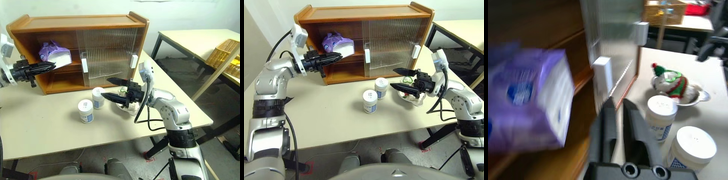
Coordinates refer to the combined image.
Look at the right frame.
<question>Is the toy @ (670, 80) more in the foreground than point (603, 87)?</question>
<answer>nope</answer>
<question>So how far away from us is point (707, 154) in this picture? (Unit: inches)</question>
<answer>8.1 in from the camera.</answer>
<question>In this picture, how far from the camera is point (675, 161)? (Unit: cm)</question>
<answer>Close to 23.8 cm.</answer>
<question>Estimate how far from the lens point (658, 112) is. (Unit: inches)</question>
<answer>I'd estimate 11.3 in.</answer>
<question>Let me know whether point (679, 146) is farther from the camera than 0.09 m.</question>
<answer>yep</answer>
